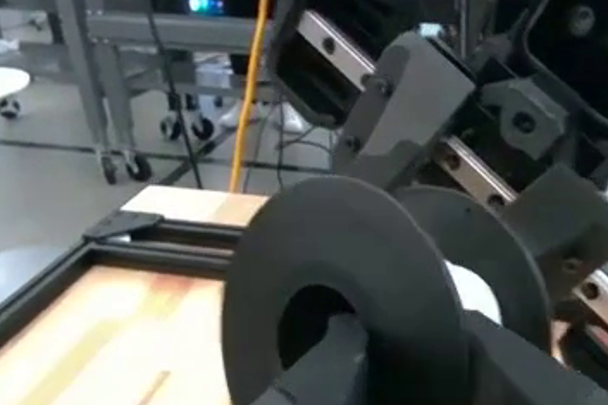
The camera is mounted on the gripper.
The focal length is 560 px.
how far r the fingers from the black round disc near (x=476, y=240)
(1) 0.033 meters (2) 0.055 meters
(1) 0.033 meters
